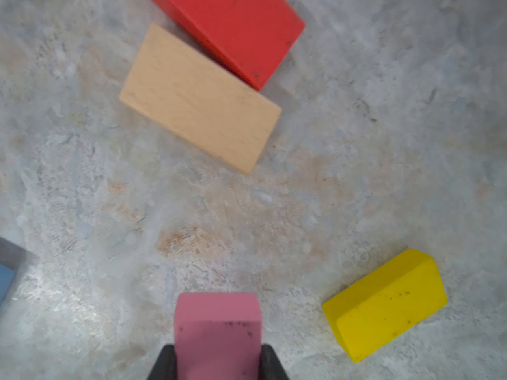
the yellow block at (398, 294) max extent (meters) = 0.06
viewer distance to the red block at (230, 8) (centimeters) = 10
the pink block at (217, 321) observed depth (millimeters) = 83
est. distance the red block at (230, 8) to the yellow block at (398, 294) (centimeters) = 15
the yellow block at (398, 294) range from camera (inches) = 6
